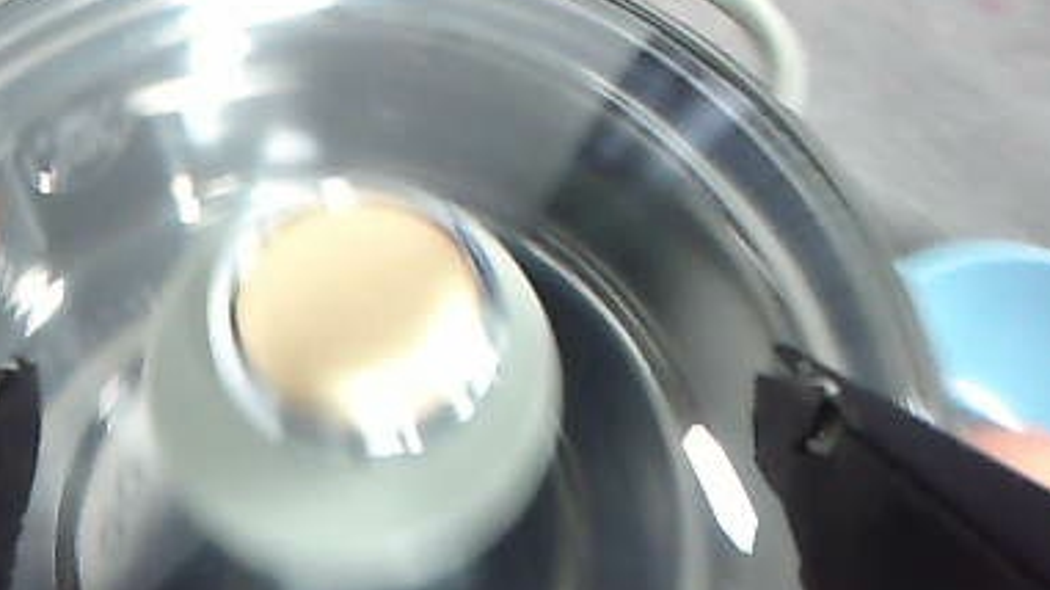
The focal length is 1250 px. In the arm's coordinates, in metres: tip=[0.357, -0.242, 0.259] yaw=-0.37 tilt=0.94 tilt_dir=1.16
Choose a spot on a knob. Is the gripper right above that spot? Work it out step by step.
Knob: at (356, 379)
Where the gripper would land: (380, 585)
Offset right in the image ≈ -0.005 m
Offset up in the image ≈ 0.023 m
Image right, in the arm's axes = (cos(yaw), sin(yaw)) = (cos(-0.37), sin(-0.37)) = (0.932, -0.362)
Image up, in the arm's axes = (-sin(yaw), cos(yaw)) = (0.362, 0.932)
Move = offset right × image right + offset up × image up = -0.005 × (0.932, -0.362) + 0.023 × (0.362, 0.932) = (0.004, 0.023) m
Goal = tip + move = (0.357, -0.242) + (0.004, 0.023) = (0.361, -0.219) m
Distance to move = √(0.004² + 0.023²) = 0.023 m
Lined up (within 0.02 m)? 0.023 ≥ 0.02, so no
